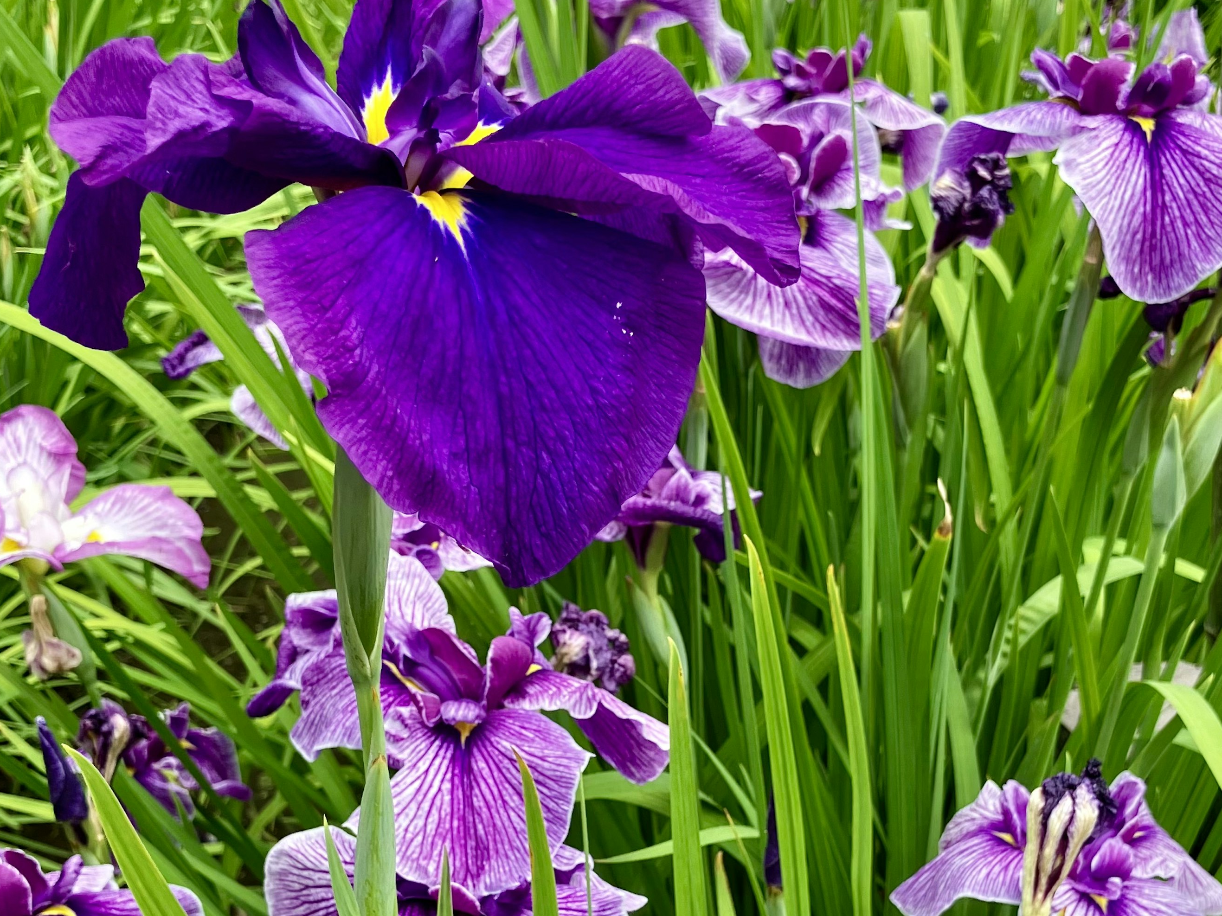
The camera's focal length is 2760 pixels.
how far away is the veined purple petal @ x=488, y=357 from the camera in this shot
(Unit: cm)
56.8 centimeters

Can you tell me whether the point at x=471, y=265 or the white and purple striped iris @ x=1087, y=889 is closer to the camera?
The point at x=471, y=265

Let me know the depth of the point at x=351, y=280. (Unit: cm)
57.0 centimeters

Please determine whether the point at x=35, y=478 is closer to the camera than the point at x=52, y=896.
No

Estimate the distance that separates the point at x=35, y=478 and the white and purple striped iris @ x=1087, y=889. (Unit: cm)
43.1 centimeters

